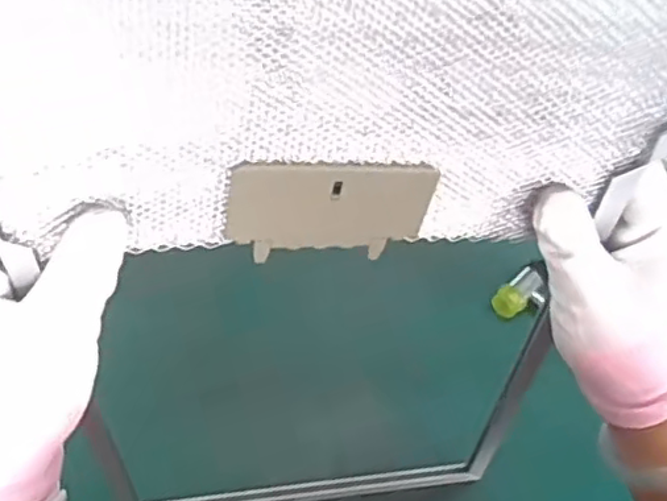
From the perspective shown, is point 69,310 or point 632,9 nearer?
point 69,310

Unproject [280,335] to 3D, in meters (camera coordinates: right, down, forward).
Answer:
(-0.052, 0.080, 0.735)

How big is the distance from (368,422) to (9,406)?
457 mm

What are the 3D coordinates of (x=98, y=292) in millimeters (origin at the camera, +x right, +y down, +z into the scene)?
(-91, 16, 295)

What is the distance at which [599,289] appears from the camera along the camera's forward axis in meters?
0.332

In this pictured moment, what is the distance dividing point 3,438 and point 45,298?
59 millimetres

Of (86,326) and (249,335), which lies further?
(249,335)

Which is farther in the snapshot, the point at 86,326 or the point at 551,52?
the point at 551,52

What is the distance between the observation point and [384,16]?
1.653ft

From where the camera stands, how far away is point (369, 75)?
50.3 centimetres

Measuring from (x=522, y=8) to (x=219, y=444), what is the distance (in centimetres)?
47.5

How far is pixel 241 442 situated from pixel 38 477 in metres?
0.425

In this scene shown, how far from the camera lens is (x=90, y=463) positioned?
54.2 cm

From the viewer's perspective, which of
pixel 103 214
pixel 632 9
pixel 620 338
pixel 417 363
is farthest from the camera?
pixel 417 363

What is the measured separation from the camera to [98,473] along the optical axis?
0.543 m

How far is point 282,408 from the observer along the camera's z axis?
2.393 feet

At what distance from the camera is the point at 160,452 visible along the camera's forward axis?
2.350ft

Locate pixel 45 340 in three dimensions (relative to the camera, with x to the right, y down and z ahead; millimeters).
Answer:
(-112, 35, 297)

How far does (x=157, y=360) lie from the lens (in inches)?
28.66

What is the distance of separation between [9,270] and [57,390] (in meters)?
0.052

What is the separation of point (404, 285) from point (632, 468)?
0.329 metres

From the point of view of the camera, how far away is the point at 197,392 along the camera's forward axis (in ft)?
2.396

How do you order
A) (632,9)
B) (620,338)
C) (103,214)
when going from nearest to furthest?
(103,214) → (620,338) → (632,9)
